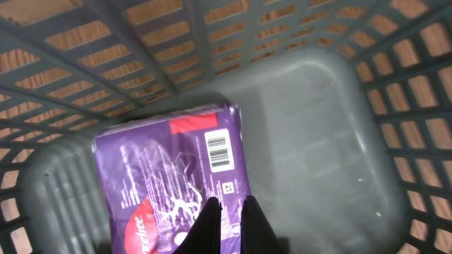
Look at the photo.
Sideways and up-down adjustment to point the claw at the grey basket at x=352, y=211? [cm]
13.5 cm to the right; 11.6 cm down
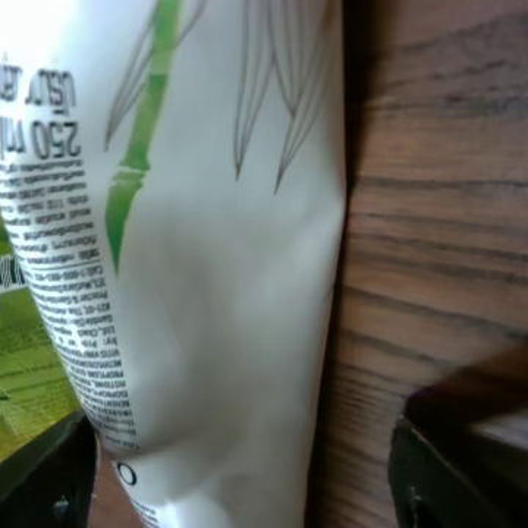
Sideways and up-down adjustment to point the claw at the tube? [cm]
1.5 cm to the left; 4.7 cm up
